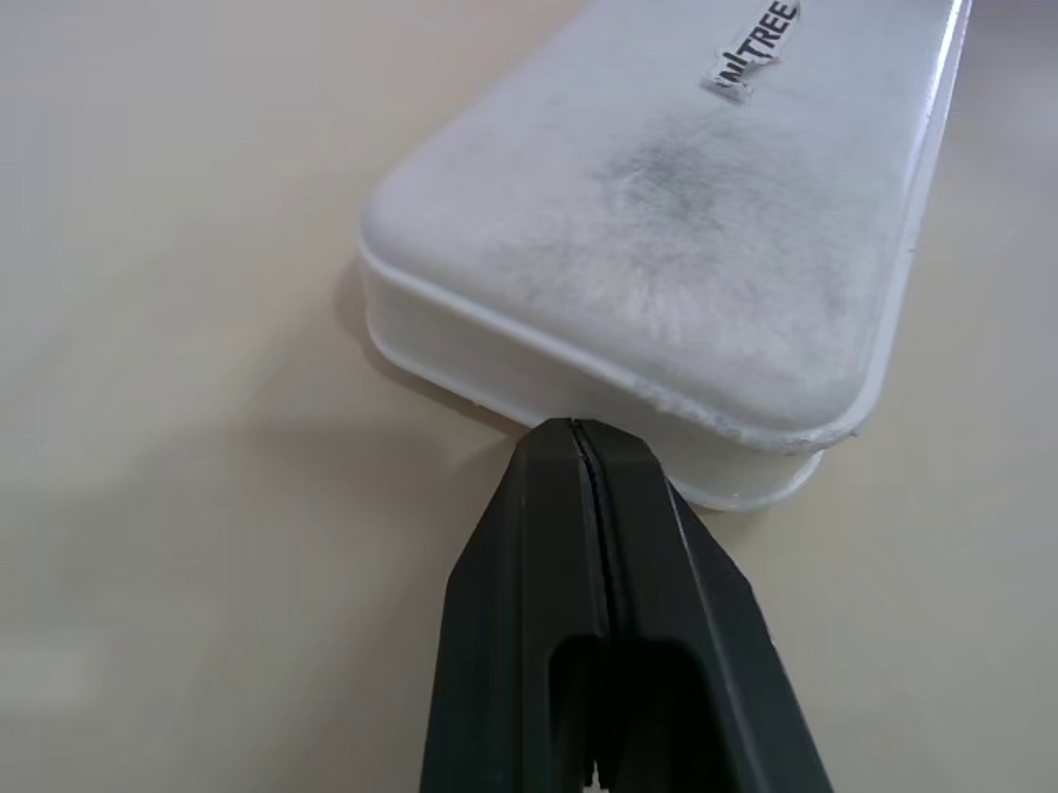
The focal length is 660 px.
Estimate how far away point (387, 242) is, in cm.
9.3
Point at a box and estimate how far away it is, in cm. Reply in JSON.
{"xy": [660, 213], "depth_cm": 9.7}
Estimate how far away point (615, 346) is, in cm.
8.5
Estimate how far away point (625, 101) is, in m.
0.115
